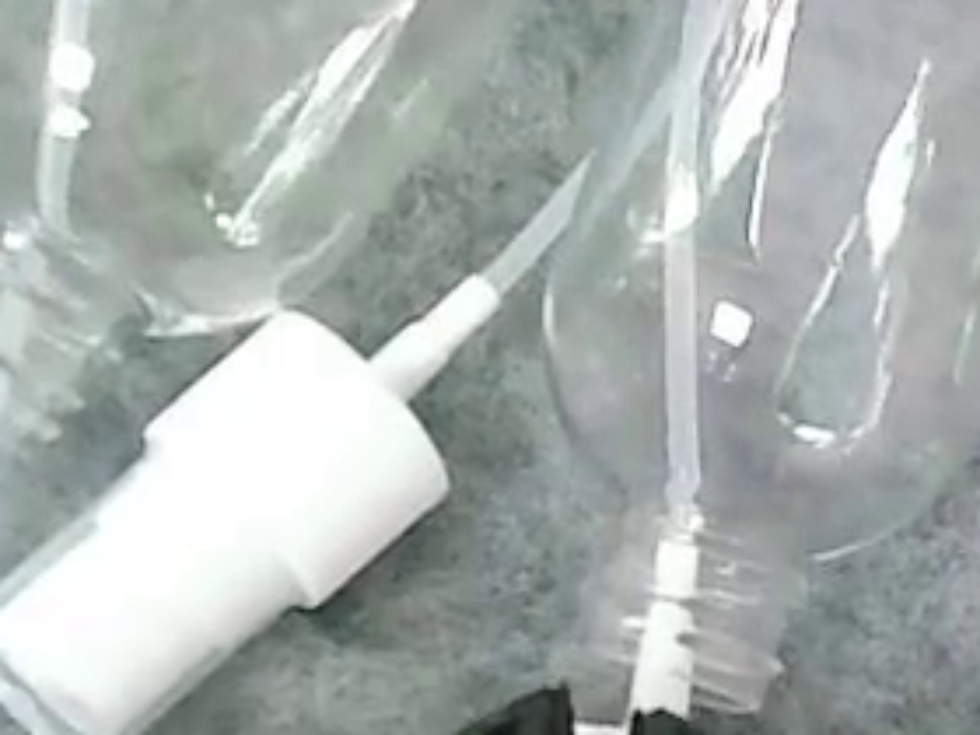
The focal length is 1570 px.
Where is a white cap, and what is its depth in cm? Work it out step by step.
Location: (288, 467)
Opposite edges: (9, 708), (386, 384)
Apparent size = √((386 - 9)² + (708 - 384)²) = 497 px
True size ≈ 4.2 cm
Depth = focal length · true size / apparent size = 1570 · 4.2 / 497 = 13.3 cm
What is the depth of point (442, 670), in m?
0.154
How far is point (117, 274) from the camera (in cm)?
16.1
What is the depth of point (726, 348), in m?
0.163
